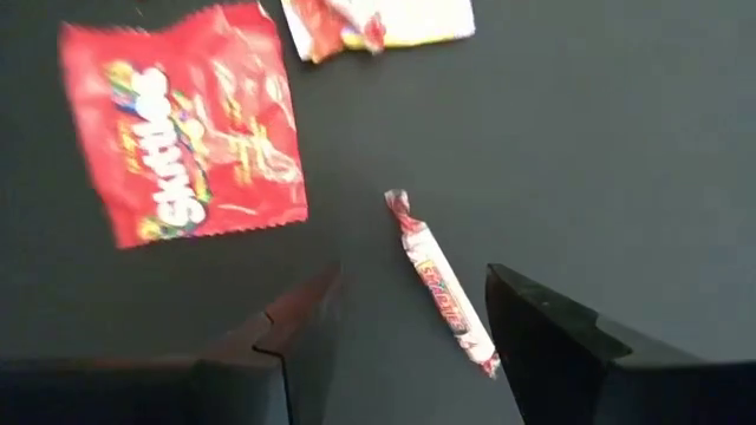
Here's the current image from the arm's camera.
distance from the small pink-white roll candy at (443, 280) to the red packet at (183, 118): 11.6 centimetres
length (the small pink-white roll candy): 9.5 centimetres
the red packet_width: 8.0 centimetres
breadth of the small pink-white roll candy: 1.2 centimetres
